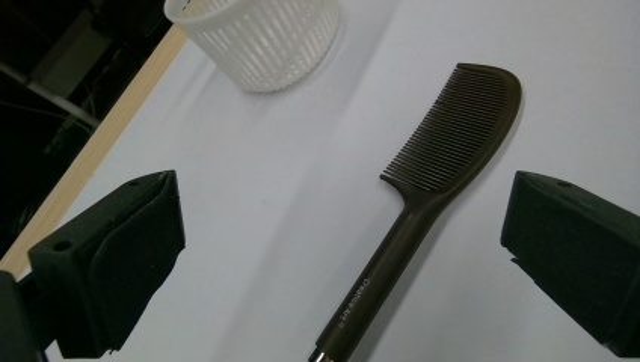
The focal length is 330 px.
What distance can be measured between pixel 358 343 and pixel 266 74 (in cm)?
21.3

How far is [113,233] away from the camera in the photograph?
0.065 m

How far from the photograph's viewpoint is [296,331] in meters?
0.199

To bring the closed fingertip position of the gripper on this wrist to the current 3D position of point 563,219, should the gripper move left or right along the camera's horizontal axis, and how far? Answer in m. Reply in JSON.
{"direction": "right", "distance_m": 0.043}

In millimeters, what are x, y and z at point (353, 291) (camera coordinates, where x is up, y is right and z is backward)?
(-61, 18, -180)

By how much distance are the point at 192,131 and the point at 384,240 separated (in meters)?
0.224

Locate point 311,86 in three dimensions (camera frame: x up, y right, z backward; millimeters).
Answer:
(82, -7, -283)

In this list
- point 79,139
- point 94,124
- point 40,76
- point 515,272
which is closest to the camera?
point 515,272

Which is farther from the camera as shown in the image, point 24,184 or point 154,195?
point 24,184

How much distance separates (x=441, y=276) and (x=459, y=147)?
0.260 feet

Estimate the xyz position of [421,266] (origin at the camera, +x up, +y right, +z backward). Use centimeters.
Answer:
(-4.9, 5.8, -18.8)

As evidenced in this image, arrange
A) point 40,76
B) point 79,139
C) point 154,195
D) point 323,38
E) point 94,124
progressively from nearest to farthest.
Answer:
1. point 154,195
2. point 323,38
3. point 40,76
4. point 94,124
5. point 79,139

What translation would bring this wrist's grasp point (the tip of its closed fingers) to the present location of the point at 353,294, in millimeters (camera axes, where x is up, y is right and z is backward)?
(-60, 8, -67)

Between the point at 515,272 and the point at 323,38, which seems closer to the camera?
the point at 515,272

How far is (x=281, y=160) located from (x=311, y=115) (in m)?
0.045

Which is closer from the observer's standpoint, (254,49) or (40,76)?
(254,49)

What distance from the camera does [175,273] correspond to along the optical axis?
0.252m

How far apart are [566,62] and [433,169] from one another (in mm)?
111

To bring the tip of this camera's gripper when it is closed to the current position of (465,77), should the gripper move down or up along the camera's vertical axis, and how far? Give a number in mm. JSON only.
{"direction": "up", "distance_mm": 73}

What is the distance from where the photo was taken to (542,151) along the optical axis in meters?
0.189

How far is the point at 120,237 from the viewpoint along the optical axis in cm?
6.7

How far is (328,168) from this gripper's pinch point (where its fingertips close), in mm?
130

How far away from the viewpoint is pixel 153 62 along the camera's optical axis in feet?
1.488

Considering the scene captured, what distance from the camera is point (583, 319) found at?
6.8 cm

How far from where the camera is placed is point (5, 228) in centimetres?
132.9

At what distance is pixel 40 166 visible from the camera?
1.385 meters

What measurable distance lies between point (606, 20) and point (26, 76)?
173.5 centimetres
